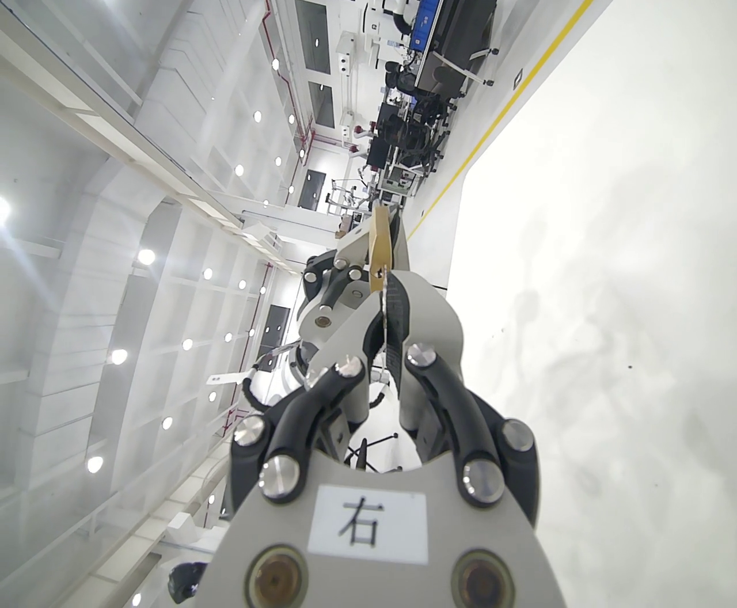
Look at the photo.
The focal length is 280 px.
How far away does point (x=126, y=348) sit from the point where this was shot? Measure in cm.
Around 335.0 centimeters.
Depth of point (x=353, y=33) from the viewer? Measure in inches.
Depth: 203.0 inches.
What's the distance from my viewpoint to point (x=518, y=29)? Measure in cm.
That's 209.2 centimeters.
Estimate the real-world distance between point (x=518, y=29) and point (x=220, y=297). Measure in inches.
About 224.7 inches apart.
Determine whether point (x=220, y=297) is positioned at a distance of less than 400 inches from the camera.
Yes
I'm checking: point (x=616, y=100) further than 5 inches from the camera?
Yes
